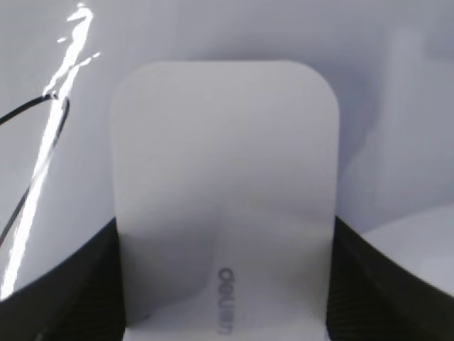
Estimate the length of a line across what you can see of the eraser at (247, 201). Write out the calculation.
Actual size ≈ 6.1 cm
Endpoints: (115, 201), (335, 201)
Apparent size = 335 - 115 = 220 px
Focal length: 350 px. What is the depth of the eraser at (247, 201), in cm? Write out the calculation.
Depth = focal length * actual size / apparent size = 350 * 6.1 / 220 = 9.7 cm
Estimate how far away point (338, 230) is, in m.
0.100
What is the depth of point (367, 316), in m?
0.080
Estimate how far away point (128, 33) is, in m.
0.129
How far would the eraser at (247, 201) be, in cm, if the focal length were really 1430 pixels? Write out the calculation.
Depth = focal length * actual size / apparent size = 1430 * 6.1 / 220 = 39.6 cm
